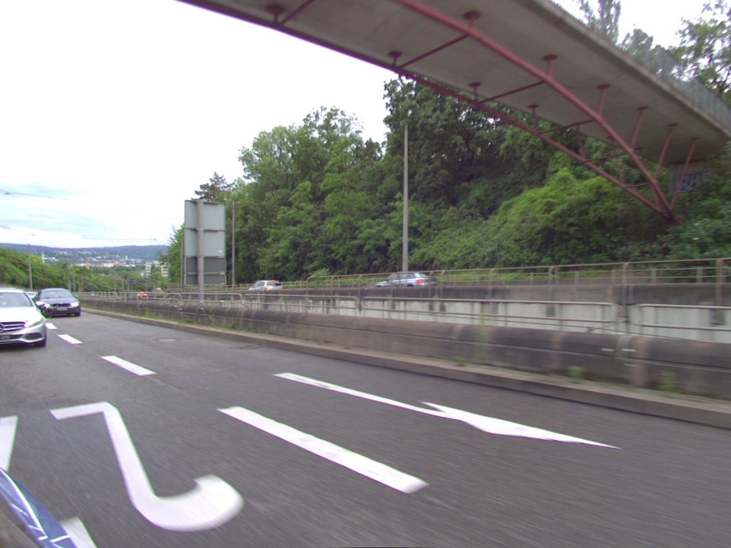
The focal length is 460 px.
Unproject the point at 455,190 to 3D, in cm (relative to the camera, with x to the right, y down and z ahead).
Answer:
(749, -674, 3753)

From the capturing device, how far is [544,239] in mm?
25185

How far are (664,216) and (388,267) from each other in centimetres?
1980

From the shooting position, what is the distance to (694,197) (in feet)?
83.4

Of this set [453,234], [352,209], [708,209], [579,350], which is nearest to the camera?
[579,350]

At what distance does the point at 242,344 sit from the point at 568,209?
19.3 metres

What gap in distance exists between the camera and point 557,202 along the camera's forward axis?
2528cm

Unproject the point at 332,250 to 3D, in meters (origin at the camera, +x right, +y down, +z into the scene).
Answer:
(-2.90, -2.01, 40.97)

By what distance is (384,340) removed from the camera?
8804mm

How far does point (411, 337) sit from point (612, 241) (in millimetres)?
19686

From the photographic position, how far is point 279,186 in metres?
62.8

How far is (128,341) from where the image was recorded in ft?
42.4

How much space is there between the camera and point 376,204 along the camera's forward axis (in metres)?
40.3

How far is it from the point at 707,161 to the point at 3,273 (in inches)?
3970

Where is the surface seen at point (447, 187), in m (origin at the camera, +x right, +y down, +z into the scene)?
(6.96, -7.11, 38.50)

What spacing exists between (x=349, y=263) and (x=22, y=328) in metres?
29.2

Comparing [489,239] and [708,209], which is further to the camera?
[489,239]

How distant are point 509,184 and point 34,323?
3191cm

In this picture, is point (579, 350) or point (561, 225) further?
point (561, 225)

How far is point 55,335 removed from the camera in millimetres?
15321

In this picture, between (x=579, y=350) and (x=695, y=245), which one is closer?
(x=579, y=350)

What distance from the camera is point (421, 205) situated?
125ft

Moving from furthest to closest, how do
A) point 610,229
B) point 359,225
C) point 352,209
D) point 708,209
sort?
point 352,209
point 359,225
point 610,229
point 708,209
